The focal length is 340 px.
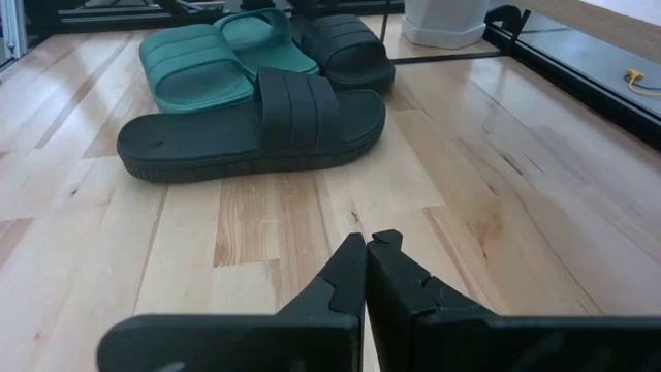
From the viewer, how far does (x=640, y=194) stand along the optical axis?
27.2 cm

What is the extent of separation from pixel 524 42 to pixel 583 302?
1.408 feet

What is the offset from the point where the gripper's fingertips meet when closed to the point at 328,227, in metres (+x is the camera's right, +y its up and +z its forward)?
(-0.011, -0.012, 0.139)

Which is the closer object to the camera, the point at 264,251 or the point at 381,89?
the point at 264,251

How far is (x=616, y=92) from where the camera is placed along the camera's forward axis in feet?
1.223

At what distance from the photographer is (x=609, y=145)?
325 mm

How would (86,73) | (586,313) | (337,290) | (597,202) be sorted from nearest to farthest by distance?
(337,290), (586,313), (597,202), (86,73)

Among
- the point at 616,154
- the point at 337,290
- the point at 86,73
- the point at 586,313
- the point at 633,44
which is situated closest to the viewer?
the point at 337,290

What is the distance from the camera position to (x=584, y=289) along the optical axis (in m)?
0.208

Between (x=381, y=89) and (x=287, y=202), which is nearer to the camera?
(x=287, y=202)

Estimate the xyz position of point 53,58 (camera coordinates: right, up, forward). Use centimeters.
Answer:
(-41.8, 19.4, 50.1)

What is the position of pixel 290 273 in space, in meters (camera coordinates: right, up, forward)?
(-0.026, -0.056, 0.219)

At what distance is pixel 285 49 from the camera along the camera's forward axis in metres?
0.451

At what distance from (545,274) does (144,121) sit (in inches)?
13.77

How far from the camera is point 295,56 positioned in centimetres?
42.4

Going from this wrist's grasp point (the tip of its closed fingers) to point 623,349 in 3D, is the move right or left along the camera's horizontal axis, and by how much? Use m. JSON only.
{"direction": "right", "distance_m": 0.021}

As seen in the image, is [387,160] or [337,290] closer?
[337,290]

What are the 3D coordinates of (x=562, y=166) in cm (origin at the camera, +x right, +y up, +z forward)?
(21.0, 1.8, 30.1)

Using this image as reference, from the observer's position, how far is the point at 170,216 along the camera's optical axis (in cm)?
25.7

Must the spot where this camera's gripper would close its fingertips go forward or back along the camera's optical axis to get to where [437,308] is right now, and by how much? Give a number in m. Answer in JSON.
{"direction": "back", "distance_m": 0.050}

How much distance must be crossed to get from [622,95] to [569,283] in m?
0.282

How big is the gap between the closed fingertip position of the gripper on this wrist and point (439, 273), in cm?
13.1

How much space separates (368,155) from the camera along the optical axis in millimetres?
315

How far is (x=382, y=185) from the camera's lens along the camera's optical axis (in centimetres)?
28.3

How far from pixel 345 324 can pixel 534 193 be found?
11.48 inches

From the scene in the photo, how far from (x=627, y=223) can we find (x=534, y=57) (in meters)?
0.308

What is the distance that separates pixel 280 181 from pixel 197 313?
0.125m
